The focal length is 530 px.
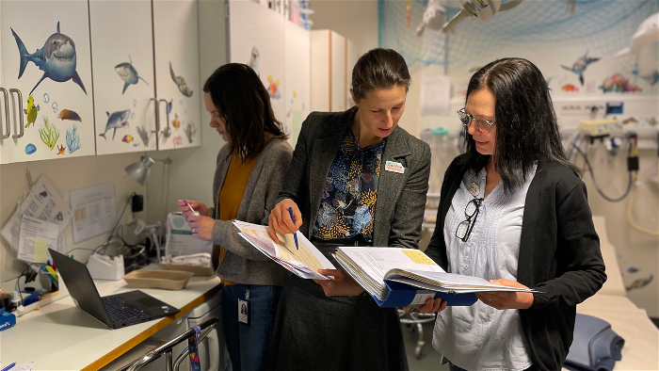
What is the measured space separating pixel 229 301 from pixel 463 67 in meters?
2.71

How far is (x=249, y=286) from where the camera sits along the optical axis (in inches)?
75.6

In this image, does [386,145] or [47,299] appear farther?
[47,299]

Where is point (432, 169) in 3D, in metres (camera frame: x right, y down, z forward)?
(0.80, -0.13, 4.09)

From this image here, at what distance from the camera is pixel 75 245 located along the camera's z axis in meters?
2.37

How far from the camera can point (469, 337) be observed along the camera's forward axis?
139 centimetres

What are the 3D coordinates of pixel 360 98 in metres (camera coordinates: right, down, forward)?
(0.09, -0.26, 1.54)

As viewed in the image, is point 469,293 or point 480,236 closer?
point 469,293

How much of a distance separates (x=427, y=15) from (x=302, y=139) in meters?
1.82

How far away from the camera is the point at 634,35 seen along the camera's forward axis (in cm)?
337

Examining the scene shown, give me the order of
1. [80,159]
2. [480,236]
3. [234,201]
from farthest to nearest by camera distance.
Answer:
[80,159] > [234,201] > [480,236]

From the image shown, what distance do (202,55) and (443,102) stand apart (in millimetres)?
2084

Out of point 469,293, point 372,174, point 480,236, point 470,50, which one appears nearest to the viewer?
point 469,293

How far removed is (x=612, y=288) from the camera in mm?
3330

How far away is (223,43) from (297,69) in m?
0.81

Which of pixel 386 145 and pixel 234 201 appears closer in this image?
pixel 386 145

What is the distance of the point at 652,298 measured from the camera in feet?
12.6

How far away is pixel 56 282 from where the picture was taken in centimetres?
209

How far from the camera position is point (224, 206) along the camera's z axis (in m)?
1.99

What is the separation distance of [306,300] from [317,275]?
1.15 ft

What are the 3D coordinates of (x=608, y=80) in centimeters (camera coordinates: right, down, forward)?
(196, -74, 368)

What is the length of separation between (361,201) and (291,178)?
266 mm

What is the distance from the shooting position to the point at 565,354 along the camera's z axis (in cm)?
134
